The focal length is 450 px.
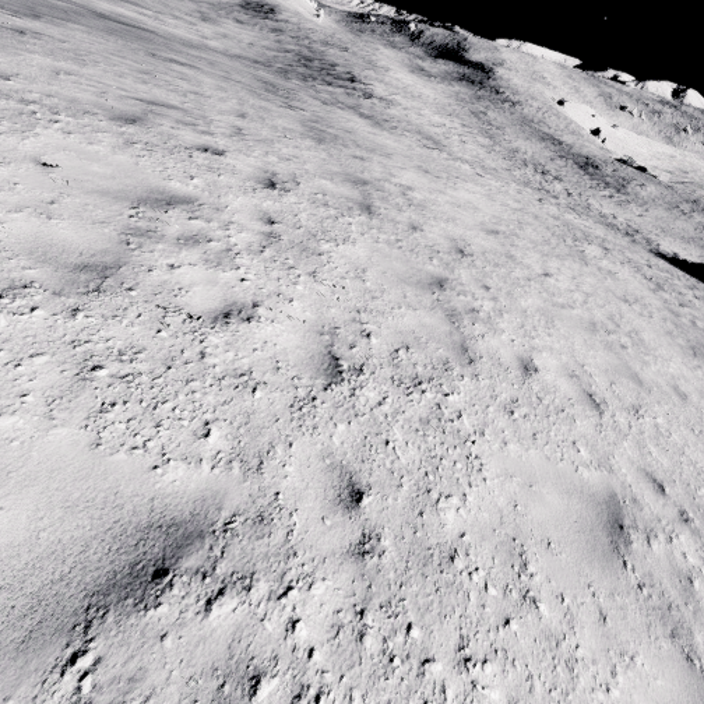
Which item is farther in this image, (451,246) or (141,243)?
(451,246)

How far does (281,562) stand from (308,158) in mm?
8658

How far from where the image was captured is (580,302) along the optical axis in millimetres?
10290

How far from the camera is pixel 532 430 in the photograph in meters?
5.08

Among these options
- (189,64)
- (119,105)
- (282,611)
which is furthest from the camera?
(189,64)

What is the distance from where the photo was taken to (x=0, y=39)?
23.4ft

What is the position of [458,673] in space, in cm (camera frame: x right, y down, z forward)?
(63, 187, 272)

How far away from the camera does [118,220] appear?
14.7 ft

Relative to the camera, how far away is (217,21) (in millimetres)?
57498

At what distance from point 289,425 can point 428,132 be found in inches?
1370

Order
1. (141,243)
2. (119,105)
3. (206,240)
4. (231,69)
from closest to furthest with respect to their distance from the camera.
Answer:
(141,243)
(206,240)
(119,105)
(231,69)

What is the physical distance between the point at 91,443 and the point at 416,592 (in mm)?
2241

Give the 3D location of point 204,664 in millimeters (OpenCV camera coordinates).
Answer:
(-699, 1480, 2232)

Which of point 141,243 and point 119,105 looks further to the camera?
point 119,105

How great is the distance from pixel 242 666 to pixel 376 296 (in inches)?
172

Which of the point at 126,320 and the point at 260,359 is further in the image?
the point at 260,359

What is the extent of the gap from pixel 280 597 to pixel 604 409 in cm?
549

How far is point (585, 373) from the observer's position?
7.08m

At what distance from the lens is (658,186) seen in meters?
65.6

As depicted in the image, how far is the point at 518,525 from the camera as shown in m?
3.84

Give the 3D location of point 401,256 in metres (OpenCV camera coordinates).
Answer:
(0.85, -1.64, 7.46)

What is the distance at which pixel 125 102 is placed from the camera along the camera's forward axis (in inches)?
280

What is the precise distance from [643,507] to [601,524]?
92cm
